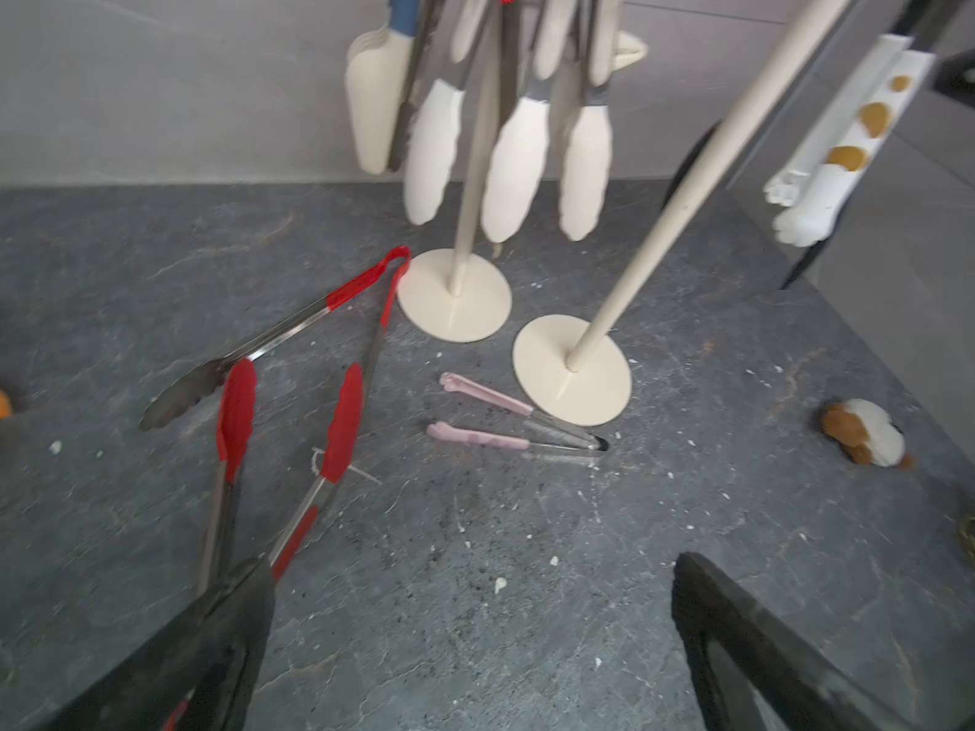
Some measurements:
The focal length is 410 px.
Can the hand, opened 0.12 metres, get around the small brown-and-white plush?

Yes.

